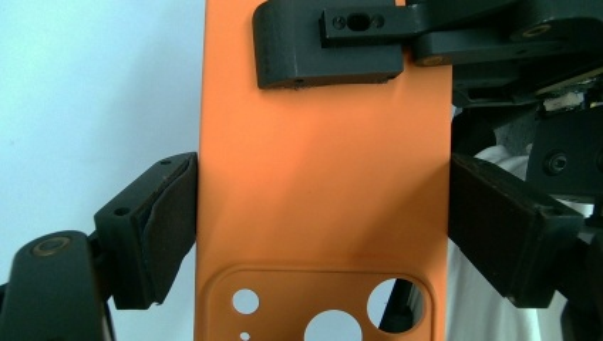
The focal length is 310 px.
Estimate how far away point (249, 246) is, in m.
0.089
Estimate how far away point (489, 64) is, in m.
0.103
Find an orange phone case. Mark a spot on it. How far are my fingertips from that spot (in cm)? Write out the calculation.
Where the fingertips would meet: pixel (329, 188), depth ≈ 11.2 cm
Orange phone case: pixel (323, 171), depth ≈ 8.8 cm
Forward = object depth − fingertip depth = 8.8 − 11.2 = -2.4 cm
Right of the fingertips ≈ -0.4 cm
Down from the fingertips ≈ -0.6 cm
Straight-line distance = √(forward² + right² + down²) = √((-2.4)² + (-0.4)² + (-0.6)²) = 2.5 cm
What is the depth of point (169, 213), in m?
0.076
